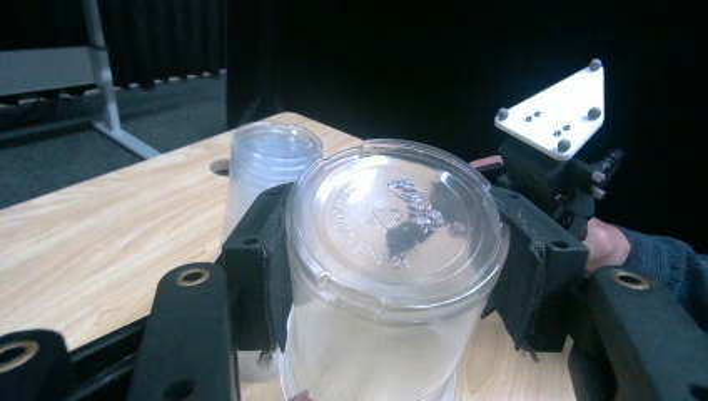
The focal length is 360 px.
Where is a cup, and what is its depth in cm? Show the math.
Location: (399, 233)
Edges: (291, 268), (498, 275)
Size in the image = √((498 - 291)² + (275 - 268)²) = 207 px
Physical size ≈ 4.6 cm
Depth = focal length · physical size / size in the image = 360 · 4.6 / 207 = 8.0 cm
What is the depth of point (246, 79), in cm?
158.5
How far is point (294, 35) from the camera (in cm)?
135.1
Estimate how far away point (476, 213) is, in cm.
9.0
